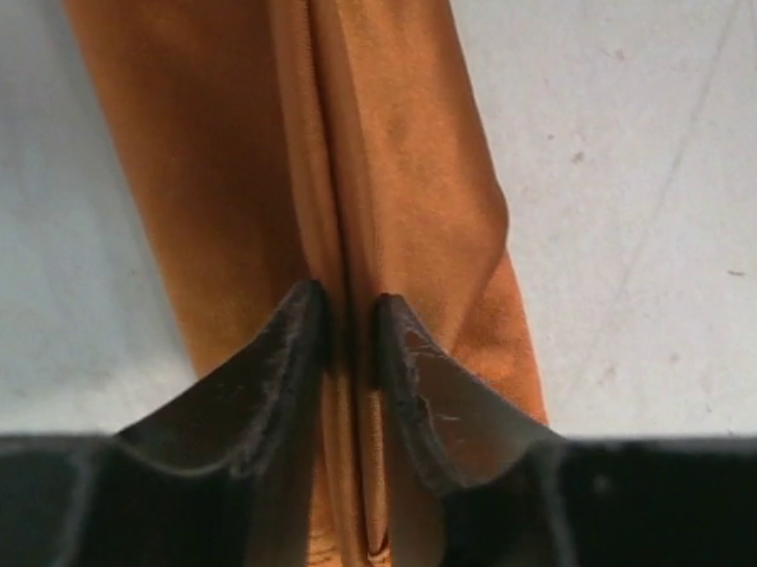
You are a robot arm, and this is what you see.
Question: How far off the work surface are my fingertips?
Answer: 4 cm

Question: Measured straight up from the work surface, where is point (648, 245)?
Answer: 0 cm

